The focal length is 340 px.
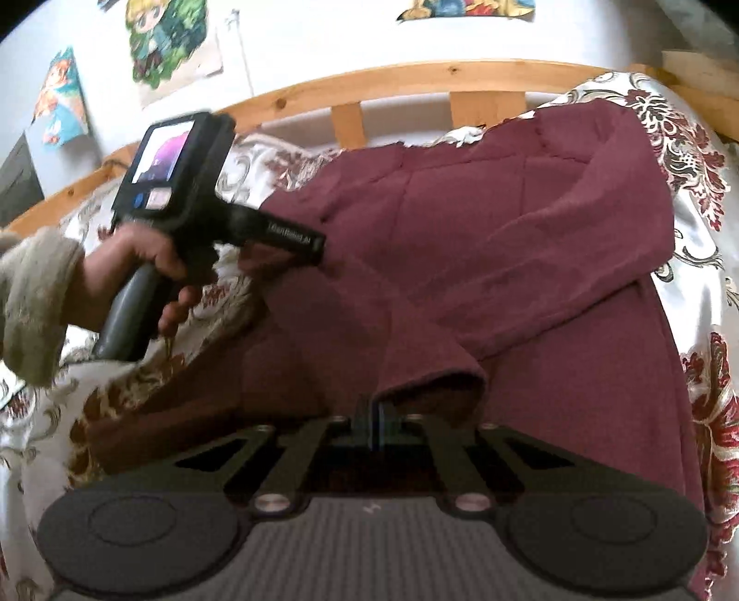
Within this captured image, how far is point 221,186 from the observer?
1.581 ft

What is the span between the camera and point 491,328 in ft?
0.69

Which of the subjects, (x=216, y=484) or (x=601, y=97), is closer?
(x=216, y=484)

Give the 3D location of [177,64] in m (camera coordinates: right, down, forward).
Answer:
(-0.417, -0.543, 0.484)

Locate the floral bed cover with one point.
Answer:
(706, 193)

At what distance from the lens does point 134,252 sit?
0.20 m

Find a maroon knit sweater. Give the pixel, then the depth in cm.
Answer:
[531, 259], 23.6 cm

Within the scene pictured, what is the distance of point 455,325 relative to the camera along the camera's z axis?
22.2cm

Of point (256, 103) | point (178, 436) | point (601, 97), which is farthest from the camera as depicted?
point (256, 103)

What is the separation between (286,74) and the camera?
49.8 centimetres

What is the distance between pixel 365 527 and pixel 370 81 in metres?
0.56

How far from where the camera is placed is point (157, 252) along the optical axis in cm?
19.9

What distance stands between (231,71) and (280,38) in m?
0.12

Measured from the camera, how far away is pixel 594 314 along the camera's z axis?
0.19 meters

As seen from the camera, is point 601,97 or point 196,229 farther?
point 601,97

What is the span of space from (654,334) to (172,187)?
31.4 centimetres

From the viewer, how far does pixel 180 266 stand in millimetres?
216

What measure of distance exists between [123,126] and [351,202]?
0.74 m

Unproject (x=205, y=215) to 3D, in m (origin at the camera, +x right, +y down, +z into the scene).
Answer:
(-0.115, -0.072, 0.208)
